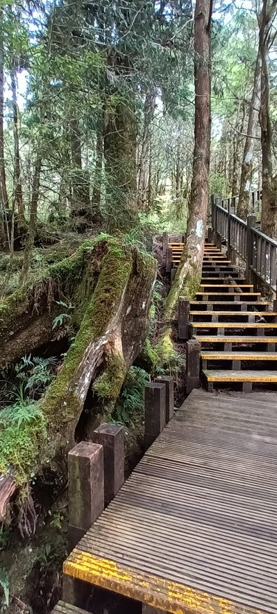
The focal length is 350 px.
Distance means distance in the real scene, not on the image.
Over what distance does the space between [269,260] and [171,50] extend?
4.38 m

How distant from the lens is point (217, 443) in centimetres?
293

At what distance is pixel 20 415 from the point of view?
245cm

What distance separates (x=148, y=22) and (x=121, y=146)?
6.39 ft

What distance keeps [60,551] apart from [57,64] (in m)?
4.59

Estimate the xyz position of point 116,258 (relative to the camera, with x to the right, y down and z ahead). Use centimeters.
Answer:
(-19, -43, 308)

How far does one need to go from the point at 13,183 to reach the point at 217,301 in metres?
3.70

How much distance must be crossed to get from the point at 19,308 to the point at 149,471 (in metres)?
1.85

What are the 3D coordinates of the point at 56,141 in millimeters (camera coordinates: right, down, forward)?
(-996, -2020, 4210)

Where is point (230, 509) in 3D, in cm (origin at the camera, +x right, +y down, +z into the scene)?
(55, 121, 213)

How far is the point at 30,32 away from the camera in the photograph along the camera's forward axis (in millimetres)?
4478

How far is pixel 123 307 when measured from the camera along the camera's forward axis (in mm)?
3186

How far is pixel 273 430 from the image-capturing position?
3.14 m

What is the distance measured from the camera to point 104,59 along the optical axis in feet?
15.2

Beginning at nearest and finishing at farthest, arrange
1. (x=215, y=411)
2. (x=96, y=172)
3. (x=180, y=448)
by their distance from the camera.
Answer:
1. (x=180, y=448)
2. (x=215, y=411)
3. (x=96, y=172)

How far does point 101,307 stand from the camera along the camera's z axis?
286cm

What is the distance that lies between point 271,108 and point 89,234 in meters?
11.1

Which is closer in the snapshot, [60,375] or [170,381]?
[60,375]

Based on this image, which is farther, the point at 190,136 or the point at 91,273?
the point at 190,136

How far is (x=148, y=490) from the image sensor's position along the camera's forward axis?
2321mm

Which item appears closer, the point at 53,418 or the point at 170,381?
the point at 53,418

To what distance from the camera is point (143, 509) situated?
2.14m

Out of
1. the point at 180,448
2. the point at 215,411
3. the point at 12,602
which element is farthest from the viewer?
the point at 215,411
